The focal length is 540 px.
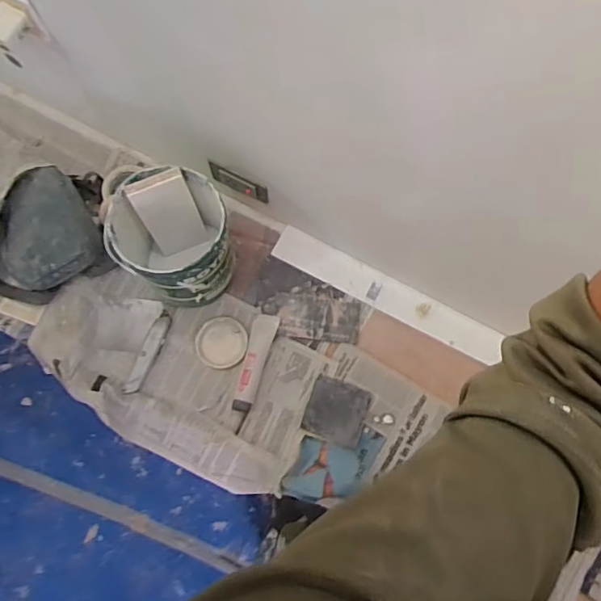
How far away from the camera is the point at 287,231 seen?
1.011m

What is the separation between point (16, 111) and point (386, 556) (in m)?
1.091

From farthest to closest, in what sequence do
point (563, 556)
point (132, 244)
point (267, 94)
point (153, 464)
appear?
point (153, 464) > point (132, 244) > point (267, 94) > point (563, 556)

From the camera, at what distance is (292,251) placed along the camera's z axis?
39.52 inches

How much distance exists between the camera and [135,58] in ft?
2.586

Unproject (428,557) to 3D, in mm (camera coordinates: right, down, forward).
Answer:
(46, 93, 194)

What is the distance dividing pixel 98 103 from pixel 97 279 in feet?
1.180

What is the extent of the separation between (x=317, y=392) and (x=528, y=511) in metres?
0.739

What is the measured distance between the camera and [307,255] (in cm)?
100.0

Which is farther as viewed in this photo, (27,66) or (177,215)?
(27,66)

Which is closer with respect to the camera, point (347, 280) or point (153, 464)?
point (347, 280)

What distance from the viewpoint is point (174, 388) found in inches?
36.44

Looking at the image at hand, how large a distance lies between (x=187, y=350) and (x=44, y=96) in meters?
0.589

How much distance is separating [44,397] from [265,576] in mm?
1677

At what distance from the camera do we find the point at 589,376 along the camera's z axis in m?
0.224

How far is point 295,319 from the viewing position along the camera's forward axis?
963 millimetres

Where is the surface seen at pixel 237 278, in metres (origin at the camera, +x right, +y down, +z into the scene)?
(-0.118, -0.041, 0.992)

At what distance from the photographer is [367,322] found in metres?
0.980

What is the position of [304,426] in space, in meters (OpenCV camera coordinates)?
(0.006, 0.212, 0.903)

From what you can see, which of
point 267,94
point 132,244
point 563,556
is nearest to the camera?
point 563,556

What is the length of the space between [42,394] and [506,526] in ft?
5.658

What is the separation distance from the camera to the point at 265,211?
100.4 cm
